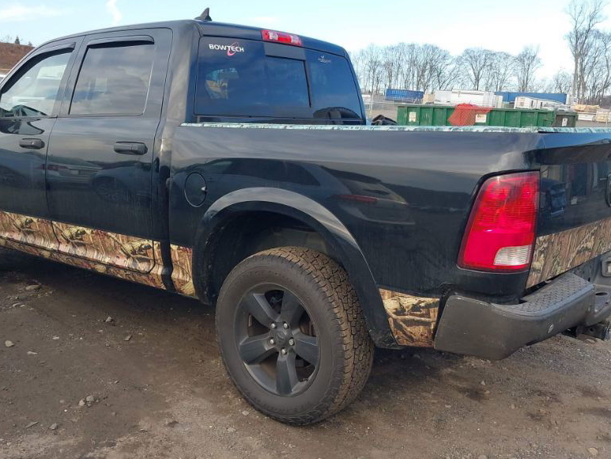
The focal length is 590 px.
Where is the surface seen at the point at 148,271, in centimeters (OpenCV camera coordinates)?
(-92, 25, 348)

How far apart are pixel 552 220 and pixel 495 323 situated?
1.64 ft

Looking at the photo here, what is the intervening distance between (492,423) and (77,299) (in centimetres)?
327

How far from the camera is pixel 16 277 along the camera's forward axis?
522cm

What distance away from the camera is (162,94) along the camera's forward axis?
337cm

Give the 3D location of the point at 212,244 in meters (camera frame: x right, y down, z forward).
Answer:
(-0.50, 0.08, 3.15)

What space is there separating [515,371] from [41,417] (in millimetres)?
2752

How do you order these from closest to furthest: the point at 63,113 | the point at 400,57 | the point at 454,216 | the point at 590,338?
the point at 454,216
the point at 590,338
the point at 63,113
the point at 400,57

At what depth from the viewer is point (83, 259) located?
3.85 metres

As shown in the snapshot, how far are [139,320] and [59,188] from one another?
44.4 inches

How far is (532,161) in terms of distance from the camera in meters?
2.25

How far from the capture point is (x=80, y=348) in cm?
382

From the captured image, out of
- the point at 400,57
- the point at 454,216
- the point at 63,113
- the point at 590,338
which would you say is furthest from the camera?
the point at 400,57

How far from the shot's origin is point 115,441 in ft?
9.17

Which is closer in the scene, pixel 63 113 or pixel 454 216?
pixel 454 216

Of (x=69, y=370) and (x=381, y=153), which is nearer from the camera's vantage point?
(x=381, y=153)

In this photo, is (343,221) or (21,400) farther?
(21,400)

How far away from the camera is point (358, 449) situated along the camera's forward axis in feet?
9.19

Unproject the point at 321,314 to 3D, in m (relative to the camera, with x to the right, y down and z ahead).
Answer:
(0.07, 0.38, 2.67)

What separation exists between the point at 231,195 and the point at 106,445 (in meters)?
1.33

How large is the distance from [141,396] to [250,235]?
1.07 metres

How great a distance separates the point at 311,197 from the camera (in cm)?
272

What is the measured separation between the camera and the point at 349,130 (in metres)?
2.65
